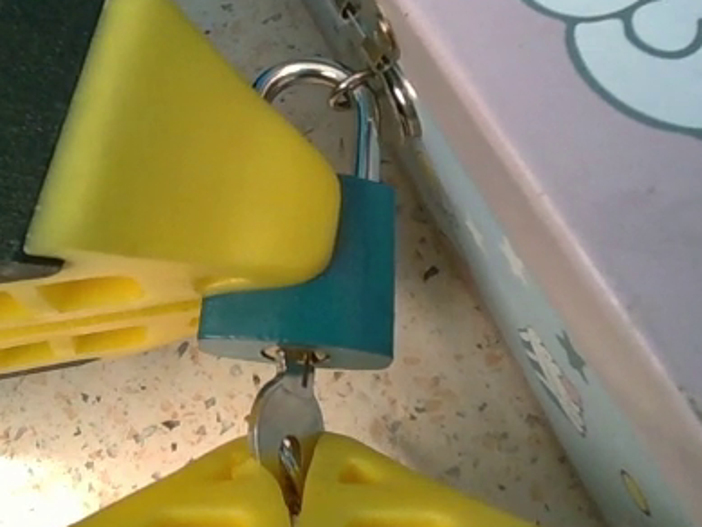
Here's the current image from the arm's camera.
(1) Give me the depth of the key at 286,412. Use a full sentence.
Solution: The estimated depth of the key at 286,412 from the camera is 9.1 cm.
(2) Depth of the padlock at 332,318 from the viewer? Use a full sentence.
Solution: The range from the camera to the padlock at 332,318 is 9.3 cm.
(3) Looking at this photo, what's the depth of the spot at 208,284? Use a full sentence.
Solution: Along the camera's viewing axis, the spot at 208,284 is 8.3 cm out.
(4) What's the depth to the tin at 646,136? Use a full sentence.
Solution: From the lens, the tin at 646,136 is about 6.8 cm away.
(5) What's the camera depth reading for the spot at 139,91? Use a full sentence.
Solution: The spot at 139,91 has a depth from the camera of 7.0 cm.
